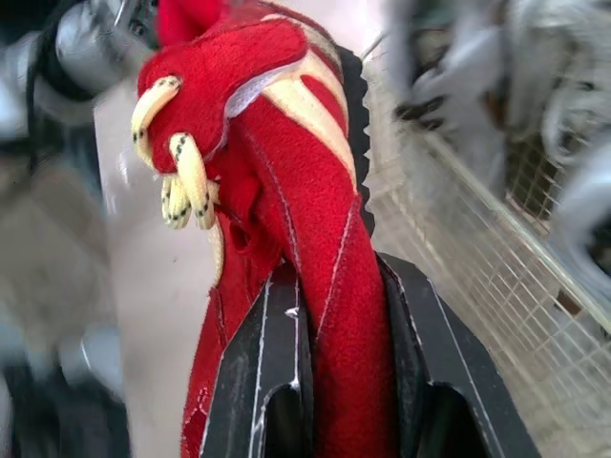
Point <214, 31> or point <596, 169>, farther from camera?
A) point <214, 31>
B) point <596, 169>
B
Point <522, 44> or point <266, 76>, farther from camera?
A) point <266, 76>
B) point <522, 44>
B
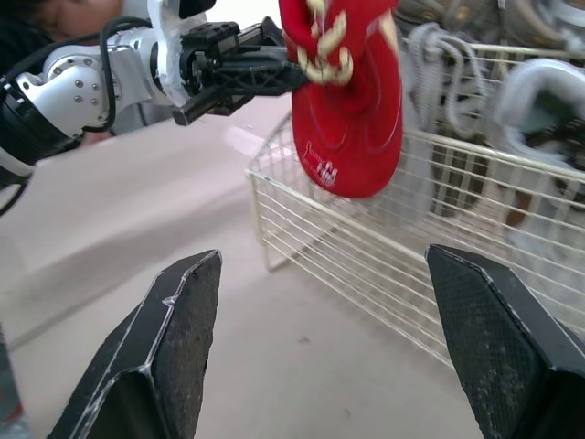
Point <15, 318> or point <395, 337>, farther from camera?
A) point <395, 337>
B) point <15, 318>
B
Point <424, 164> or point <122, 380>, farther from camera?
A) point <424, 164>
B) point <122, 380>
A
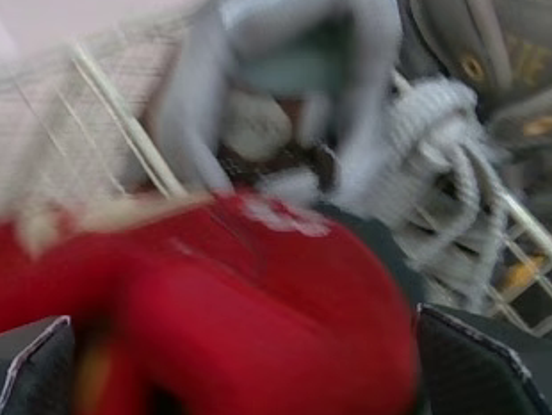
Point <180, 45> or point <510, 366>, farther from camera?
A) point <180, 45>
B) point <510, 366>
A
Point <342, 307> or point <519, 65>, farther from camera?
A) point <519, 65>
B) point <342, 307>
A
